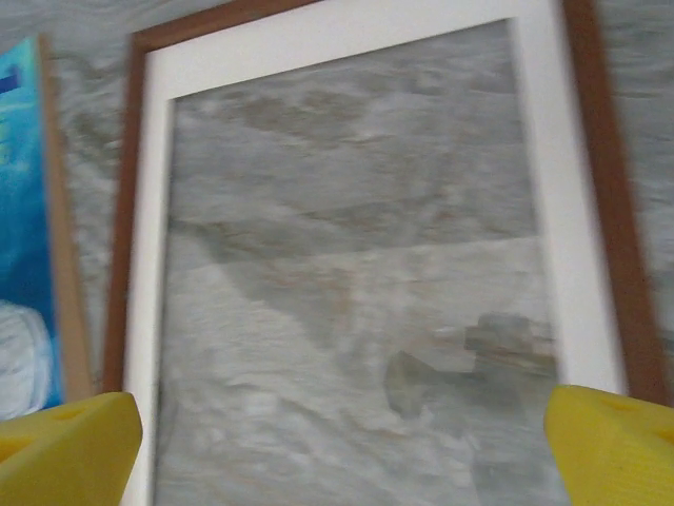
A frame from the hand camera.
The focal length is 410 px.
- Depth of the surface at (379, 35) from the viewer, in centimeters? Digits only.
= 28.6
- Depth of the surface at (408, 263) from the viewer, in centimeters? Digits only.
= 25.0
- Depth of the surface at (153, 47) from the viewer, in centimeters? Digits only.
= 35.0
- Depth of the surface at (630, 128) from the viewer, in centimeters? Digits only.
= 22.6
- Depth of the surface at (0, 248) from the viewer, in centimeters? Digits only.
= 36.2
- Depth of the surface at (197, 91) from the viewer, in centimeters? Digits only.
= 32.8
